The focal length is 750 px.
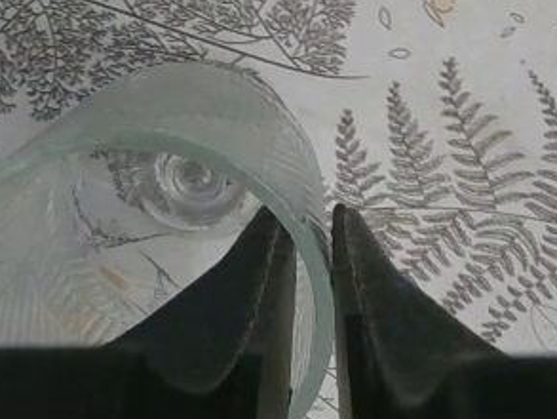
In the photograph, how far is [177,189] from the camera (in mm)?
241

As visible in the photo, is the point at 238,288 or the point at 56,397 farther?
the point at 238,288

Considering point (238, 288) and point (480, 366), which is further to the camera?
point (238, 288)

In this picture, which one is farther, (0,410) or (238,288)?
(238,288)

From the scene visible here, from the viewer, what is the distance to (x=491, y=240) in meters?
0.259

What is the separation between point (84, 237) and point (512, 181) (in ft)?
0.470

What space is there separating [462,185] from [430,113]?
28mm

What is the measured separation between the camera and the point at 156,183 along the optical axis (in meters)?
0.240

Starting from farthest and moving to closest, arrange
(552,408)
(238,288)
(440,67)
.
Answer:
(440,67) > (238,288) > (552,408)

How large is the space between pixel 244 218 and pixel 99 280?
52 millimetres

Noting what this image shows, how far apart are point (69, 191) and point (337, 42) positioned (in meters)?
0.096

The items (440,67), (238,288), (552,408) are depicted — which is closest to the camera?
(552,408)

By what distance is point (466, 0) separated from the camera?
230 mm

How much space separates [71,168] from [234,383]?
0.595ft

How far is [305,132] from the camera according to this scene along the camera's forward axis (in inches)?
9.45

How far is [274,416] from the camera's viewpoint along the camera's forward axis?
0.108m

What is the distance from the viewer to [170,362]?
75 millimetres

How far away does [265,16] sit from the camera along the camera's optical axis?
0.742 ft

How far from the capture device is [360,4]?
227 millimetres

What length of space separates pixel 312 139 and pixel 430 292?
71mm

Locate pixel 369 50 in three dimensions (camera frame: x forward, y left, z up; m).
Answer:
(0.232, -0.029, 0.050)

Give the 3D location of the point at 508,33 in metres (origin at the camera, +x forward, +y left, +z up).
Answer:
(0.234, -0.075, 0.057)

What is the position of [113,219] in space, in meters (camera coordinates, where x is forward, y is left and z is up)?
(0.245, 0.053, -0.003)
